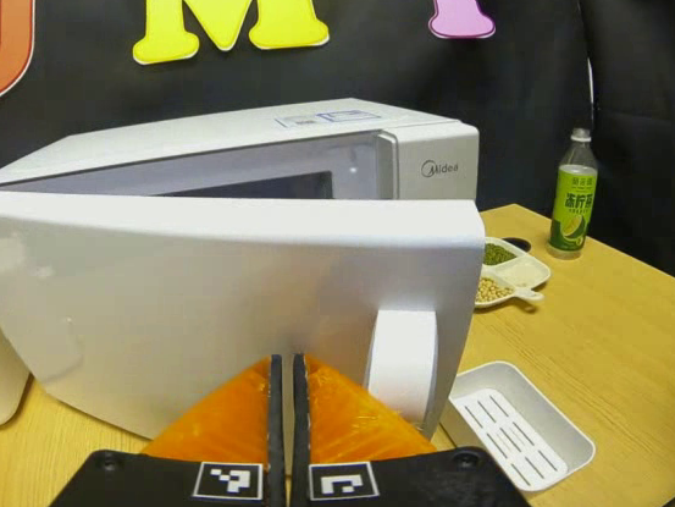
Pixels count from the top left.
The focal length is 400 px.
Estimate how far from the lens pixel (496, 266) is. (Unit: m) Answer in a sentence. From the viewpoint of this photo, pixel (496, 266) is 0.517 m away.
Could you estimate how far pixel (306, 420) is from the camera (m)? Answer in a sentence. In this image, the depth of pixel (306, 420) is roughly 0.107 m.
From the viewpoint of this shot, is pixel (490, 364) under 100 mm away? Nope
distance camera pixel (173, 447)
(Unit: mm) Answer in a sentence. Looking through the camera, pixel (173, 447) is about 87 mm away.
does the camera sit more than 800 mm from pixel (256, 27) Nope
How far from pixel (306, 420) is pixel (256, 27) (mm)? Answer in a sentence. Measured point to point, pixel (256, 27) and pixel (306, 420) are 694 mm apart.
